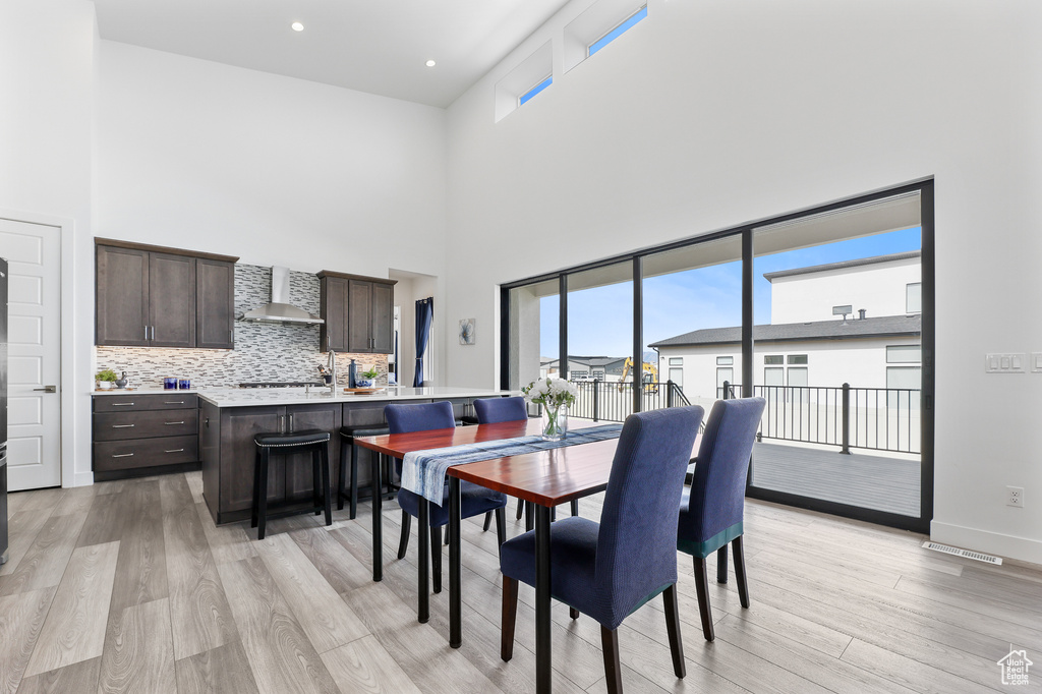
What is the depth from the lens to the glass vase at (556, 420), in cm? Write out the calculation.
Opposite edges: (557, 406), (557, 440)
Actual size across the view ≈ 17.6 cm
Size in the image = 440 − 406 = 34 px
Focal length ≈ 470 px
Depth = focal length × actual size ÷ size in the image = 470 × 17.6 ÷ 34 = 243.3 cm
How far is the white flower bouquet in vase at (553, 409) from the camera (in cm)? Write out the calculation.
Opposite edges: (550, 377), (550, 440)
Actual size across the view ≈ 32.1 cm
Size in the image = 440 − 377 = 63 px
Depth = focal length × actual size ÷ size in the image = 470 × 32.1 ÷ 63 = 239.5 cm
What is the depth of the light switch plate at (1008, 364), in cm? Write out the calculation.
Opposite edges: (985, 363), (1026, 363)
Actual size across the view ≈ 22.7 cm
Size in the image = 1026 − 985 = 41 px
Depth = focal length × actual size ÷ size in the image = 470 × 22.7 ÷ 41 = 260.2 cm
